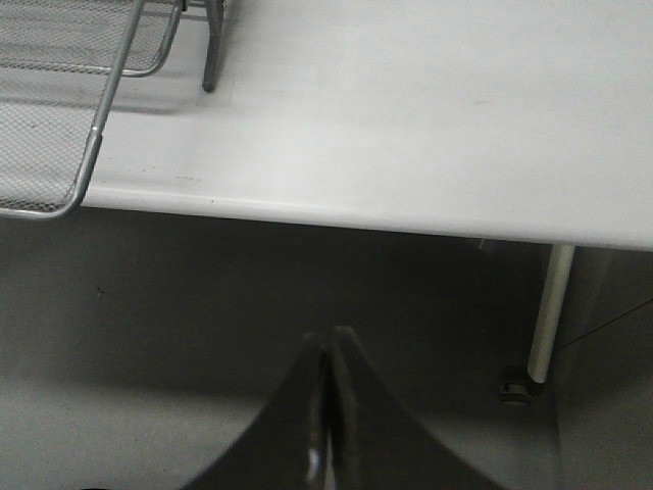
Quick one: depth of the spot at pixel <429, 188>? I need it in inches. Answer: 16.3
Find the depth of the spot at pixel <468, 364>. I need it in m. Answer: 1.055
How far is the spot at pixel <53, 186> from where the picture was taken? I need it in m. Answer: 0.408
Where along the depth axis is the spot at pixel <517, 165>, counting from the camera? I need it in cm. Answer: 42.4
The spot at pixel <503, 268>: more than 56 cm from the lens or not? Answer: Yep
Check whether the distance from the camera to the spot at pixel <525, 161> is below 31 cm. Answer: Nope
